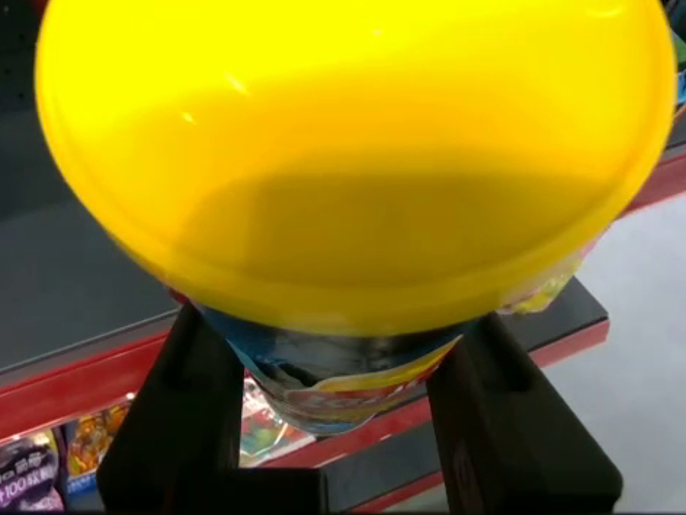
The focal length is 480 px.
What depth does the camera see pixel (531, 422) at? I'd estimate 0.077 metres.
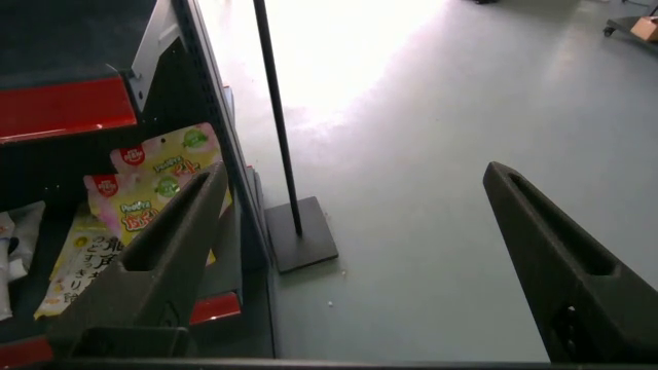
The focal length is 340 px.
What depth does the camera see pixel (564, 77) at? I'd estimate 2.105 metres.
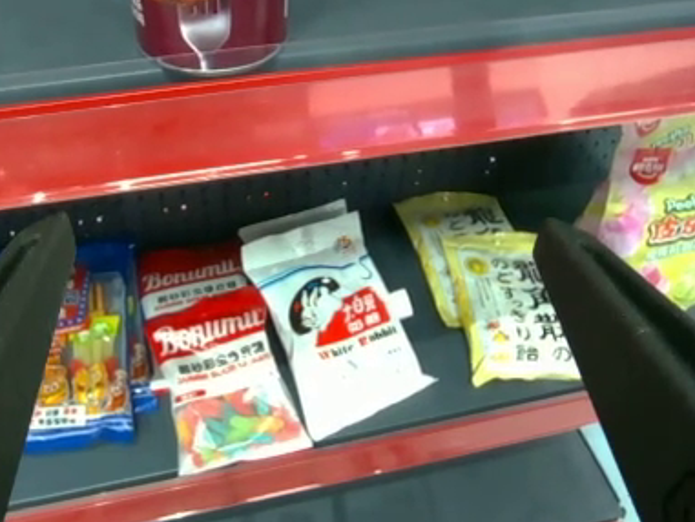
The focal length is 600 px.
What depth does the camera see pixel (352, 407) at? I'd estimate 0.591 metres.
